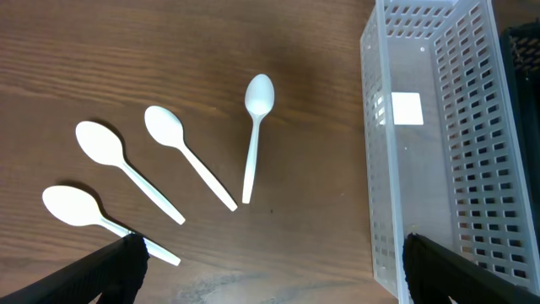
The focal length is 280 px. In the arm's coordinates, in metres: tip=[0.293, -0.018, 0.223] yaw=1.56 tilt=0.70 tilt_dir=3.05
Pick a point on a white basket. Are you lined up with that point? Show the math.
White basket: at (449, 195)
Where the gripper would land if it went straight down: (256, 228)
Error right in the image ≈ 0.240 m
Error up in the image ≈ 0.042 m
Image right, in the arm's axes = (cos(yaw), sin(yaw)) = (cos(1.56), sin(1.56)) = (0.011, 1.000)
Image up, in the arm's axes = (-sin(yaw), cos(yaw)) = (-1.000, 0.011)
Move = error right × image right + error up × image up = 0.240 × (0.011, 1.000) + 0.042 × (-1.000, 0.011) = (-0.039, 0.240) m
Target = tip + move = (0.293, -0.018) + (-0.039, 0.240) = (0.254, 0.222) m
Distance to move = √((-0.039)² + 0.240²) = 0.243 m
Lined up (within 0.02 m)? 0.243 ≥ 0.02, so no
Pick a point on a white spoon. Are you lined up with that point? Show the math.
White spoon: at (99, 143)
Where the gripper would land if it went straight down: (256, 228)
Error right in the image ≈ -0.190 m
Error up in the image ≈ 0.095 m
Image right, in the arm's axes = (cos(yaw), sin(yaw)) = (cos(1.56), sin(1.56)) = (0.011, 1.000)
Image up, in the arm's axes = (-sin(yaw), cos(yaw)) = (-1.000, 0.011)
Move = error right × image right + error up × image up = -0.190 × (0.011, 1.000) + 0.095 × (-1.000, 0.011) = (-0.097, -0.189) m
Target = tip + move = (0.293, -0.018) + (-0.097, -0.189) = (0.196, -0.207) m
Distance to move = √((-0.097)² + (-0.189)²) = 0.212 m
Lined up (within 0.02 m)? 0.212 ≥ 0.02, so no
